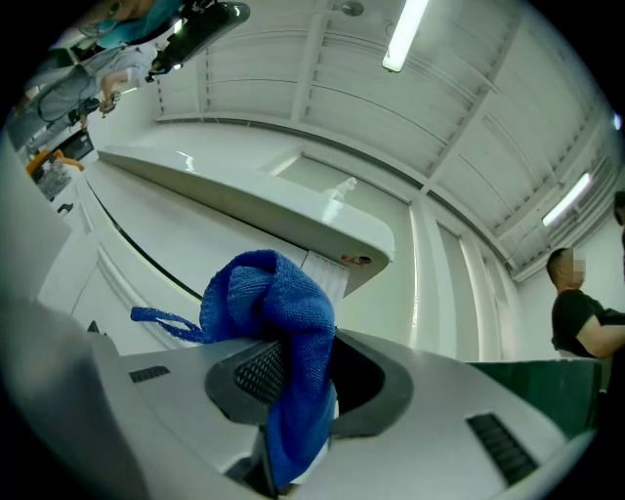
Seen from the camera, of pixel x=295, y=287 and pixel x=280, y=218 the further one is pixel x=280, y=218.
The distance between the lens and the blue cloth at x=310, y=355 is 8 cm.
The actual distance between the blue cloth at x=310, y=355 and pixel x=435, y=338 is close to 117 cm.
